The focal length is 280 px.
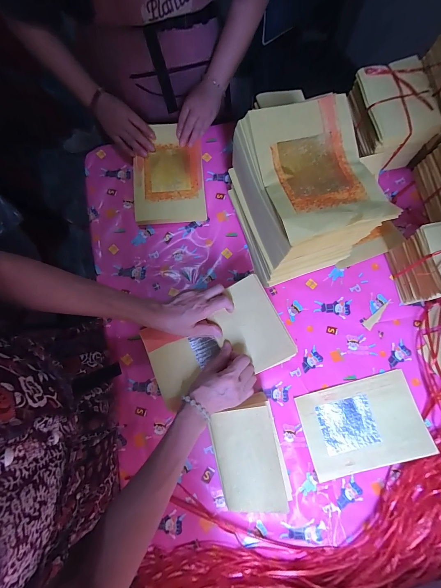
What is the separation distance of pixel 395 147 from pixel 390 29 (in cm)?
146.4

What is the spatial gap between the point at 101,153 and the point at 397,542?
3.253 ft

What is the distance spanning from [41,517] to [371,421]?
0.56 meters

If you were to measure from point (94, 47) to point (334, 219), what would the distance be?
67.7cm

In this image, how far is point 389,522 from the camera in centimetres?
50.3

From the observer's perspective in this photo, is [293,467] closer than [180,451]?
No

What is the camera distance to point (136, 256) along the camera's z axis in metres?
0.63

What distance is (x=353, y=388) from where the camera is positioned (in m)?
0.57

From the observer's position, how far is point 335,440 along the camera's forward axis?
1.804 ft

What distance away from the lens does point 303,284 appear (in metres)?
0.61

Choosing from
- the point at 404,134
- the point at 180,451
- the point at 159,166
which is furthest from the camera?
the point at 159,166

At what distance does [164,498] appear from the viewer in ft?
1.16

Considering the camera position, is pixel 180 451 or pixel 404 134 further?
pixel 404 134

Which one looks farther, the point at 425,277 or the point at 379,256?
the point at 379,256

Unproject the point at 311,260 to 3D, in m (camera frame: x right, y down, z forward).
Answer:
(0.168, -0.062, 0.518)

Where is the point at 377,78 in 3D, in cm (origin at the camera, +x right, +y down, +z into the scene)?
(31.3, -42.9, 55.7)

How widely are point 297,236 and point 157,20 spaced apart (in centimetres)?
50.5

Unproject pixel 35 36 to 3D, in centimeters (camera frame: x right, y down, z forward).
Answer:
(-37.1, -51.5, 56.1)

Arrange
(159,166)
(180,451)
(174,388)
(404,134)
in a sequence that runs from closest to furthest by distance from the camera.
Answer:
(180,451), (174,388), (404,134), (159,166)

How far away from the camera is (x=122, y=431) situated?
21.95 inches

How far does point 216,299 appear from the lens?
473 mm

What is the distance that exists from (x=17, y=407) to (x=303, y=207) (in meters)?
0.40

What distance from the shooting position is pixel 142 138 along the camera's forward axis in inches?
24.73
